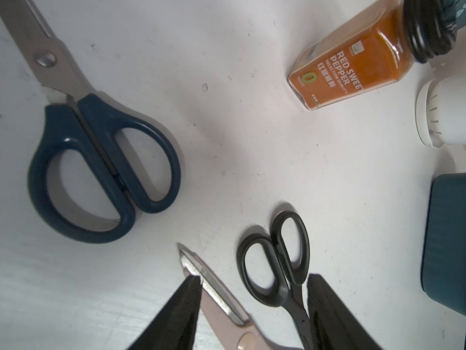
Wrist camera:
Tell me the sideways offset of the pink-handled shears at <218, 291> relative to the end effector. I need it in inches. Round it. Left by 1 inch
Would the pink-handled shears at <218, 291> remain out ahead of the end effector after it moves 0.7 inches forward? Yes
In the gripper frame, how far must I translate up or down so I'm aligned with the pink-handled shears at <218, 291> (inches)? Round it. Down by 2 inches
